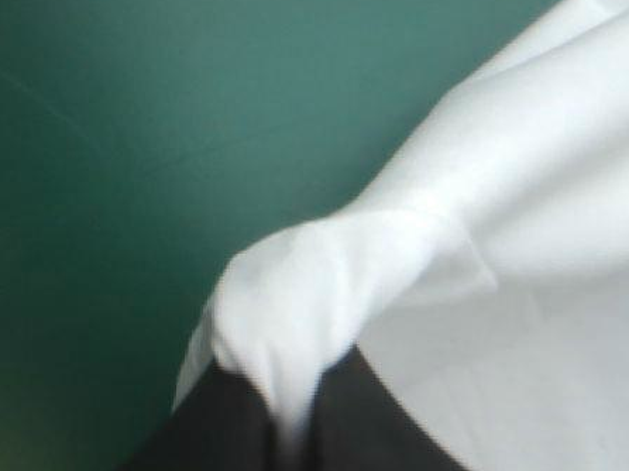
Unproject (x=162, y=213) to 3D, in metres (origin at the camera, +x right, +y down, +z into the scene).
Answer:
(-0.061, -0.009, 0.281)

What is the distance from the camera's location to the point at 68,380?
0.273 meters

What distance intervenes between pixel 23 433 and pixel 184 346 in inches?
2.66

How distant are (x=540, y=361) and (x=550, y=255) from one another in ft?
0.135

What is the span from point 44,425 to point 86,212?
0.270ft

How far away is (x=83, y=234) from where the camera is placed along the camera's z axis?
278mm

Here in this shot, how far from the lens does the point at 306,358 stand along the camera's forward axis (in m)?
0.097

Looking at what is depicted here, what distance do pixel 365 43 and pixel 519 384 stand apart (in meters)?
0.150

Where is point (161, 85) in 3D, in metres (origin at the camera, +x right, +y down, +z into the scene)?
(-0.064, -0.063, 0.285)

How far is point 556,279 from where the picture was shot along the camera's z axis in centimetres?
27.4

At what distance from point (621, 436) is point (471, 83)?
14.8 centimetres

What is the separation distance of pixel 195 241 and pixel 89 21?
104 millimetres

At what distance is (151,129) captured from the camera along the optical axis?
283mm

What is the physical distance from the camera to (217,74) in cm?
28.7

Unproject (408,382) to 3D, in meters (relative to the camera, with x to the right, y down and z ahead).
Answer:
(0.035, 0.054, 0.268)

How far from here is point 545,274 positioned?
27.2 cm

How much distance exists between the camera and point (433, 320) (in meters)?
0.264

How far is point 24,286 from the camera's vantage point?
10.83 inches
